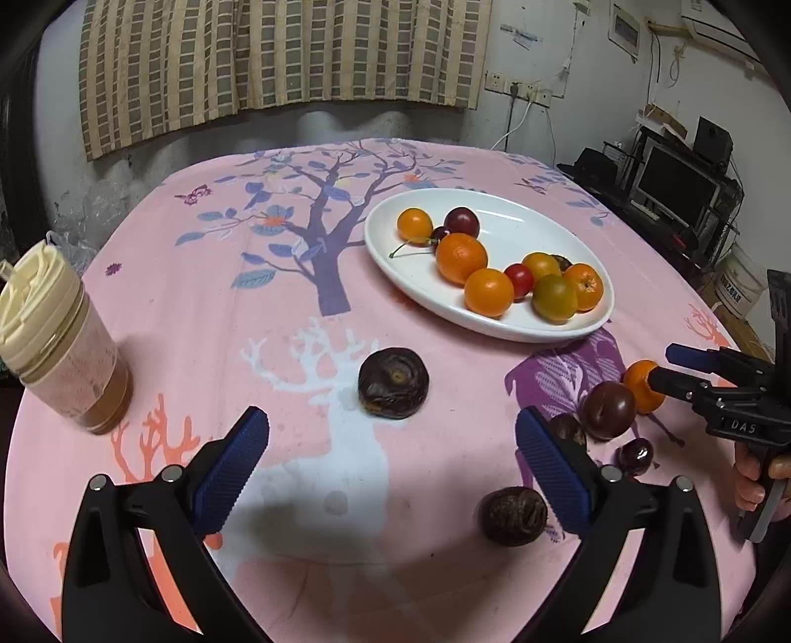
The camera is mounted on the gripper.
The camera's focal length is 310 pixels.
For my lab report, what is the width of the dark fruit @ x=393, y=381? Answer: The dark fruit @ x=393, y=381 is roughly 4.2 centimeters across.
Which is the far one, the dark fruit @ x=393, y=381 or the table @ x=208, y=307? Answer: Between the dark fruit @ x=393, y=381 and the table @ x=208, y=307, the object deeper in the scene is the table.
Taking depth into account, what's the distance between the table @ x=208, y=307 and the dark fruit @ x=393, y=381? Answer: The estimated distance from the dark fruit @ x=393, y=381 to the table @ x=208, y=307 is 17.2 centimeters.
